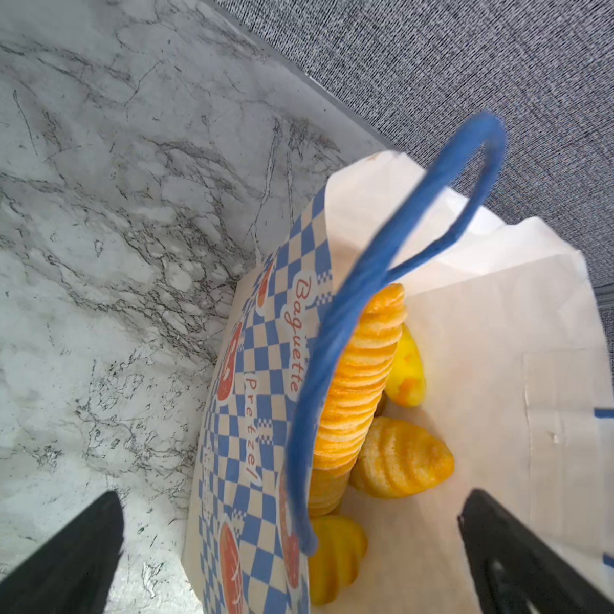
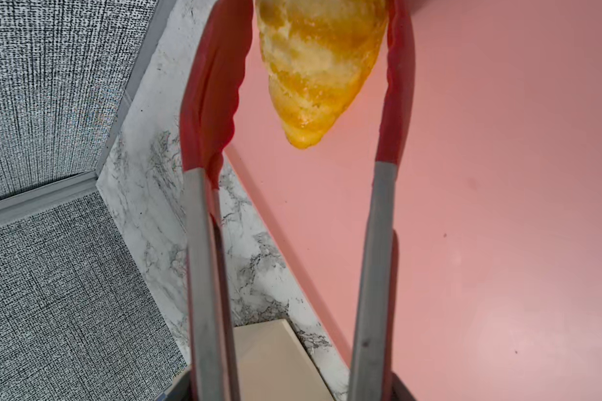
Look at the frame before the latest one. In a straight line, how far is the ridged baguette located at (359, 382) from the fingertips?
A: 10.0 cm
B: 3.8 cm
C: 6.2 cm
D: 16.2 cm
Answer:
D
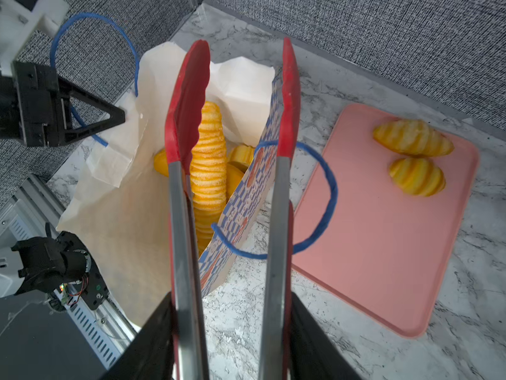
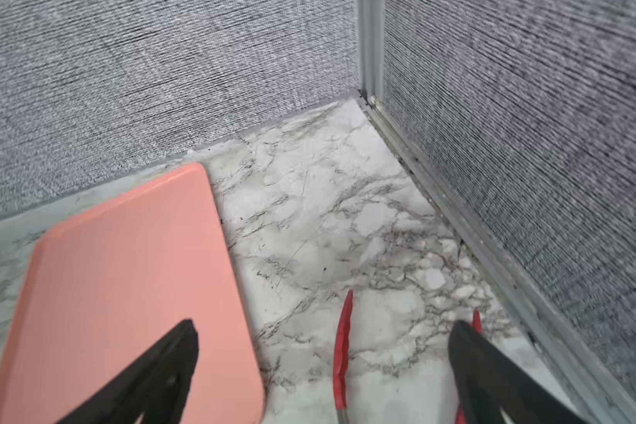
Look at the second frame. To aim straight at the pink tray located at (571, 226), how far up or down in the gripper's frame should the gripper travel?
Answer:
up: 1.6 cm
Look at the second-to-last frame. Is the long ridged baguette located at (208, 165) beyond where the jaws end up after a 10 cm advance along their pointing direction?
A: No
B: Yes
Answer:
B
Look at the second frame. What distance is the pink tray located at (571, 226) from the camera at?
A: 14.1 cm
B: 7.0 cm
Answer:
A
